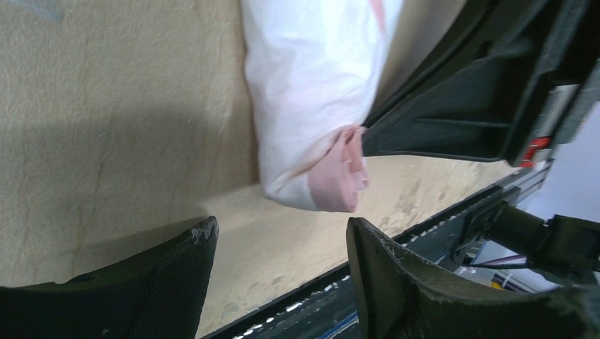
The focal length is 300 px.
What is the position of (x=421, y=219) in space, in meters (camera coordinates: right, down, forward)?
(0.127, 0.051, 0.329)

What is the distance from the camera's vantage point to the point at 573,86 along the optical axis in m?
0.134

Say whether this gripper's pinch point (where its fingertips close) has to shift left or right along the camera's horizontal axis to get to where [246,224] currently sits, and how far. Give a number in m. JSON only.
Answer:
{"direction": "left", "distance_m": 0.025}

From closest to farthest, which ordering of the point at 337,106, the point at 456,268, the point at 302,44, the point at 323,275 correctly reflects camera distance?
the point at 302,44
the point at 337,106
the point at 323,275
the point at 456,268

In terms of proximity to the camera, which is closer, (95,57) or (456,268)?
(95,57)

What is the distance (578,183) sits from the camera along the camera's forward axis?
2.022 feet

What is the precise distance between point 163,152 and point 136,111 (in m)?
0.019

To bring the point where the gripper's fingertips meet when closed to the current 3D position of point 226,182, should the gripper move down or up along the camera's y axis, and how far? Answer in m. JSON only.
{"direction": "up", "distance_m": 0.020}

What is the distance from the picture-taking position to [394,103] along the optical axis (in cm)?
17.3

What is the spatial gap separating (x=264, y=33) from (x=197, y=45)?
27mm

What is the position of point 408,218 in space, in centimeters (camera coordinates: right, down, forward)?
(10.6, 4.7, 30.8)

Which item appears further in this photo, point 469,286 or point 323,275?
point 323,275

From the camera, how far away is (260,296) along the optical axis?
8.03 inches

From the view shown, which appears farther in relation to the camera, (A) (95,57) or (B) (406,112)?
(B) (406,112)

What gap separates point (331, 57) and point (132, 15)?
0.252 ft

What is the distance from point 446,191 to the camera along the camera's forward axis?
13.58 inches

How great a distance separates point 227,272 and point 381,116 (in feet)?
0.414

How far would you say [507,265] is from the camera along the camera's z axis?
452mm

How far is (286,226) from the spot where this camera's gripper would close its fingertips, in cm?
4.5

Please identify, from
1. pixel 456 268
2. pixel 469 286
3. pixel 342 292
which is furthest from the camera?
pixel 456 268

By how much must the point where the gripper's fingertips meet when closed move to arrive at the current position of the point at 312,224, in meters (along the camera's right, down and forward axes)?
(0.013, 0.010, 0.060)

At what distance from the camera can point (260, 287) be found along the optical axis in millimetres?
200

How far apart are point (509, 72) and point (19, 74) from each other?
0.639ft

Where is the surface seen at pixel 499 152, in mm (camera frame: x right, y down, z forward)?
(109, -11, 168)

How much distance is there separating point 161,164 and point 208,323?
0.110m

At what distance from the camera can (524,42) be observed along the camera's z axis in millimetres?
134

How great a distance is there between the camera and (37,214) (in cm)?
10.5
